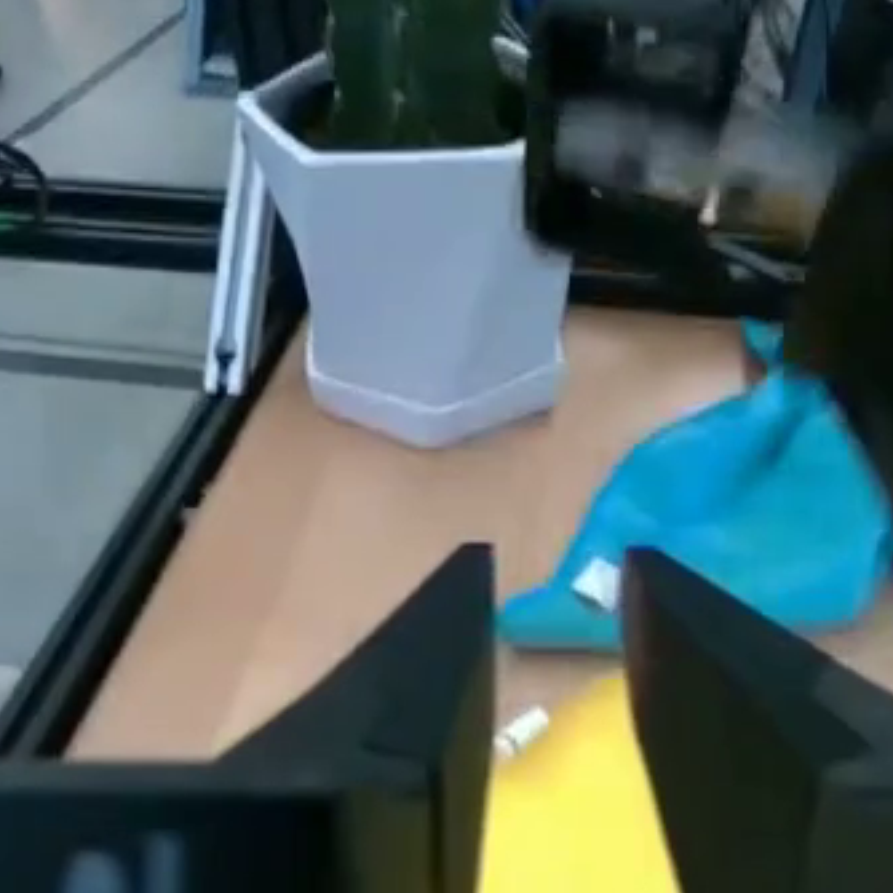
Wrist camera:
To set a cup down as far from the small white label at x=597, y=586 as possible, which side of the image should it go on, left or right? left
Does the small white label at x=597, y=586 appear somewhere other than left of the photo's centre? yes
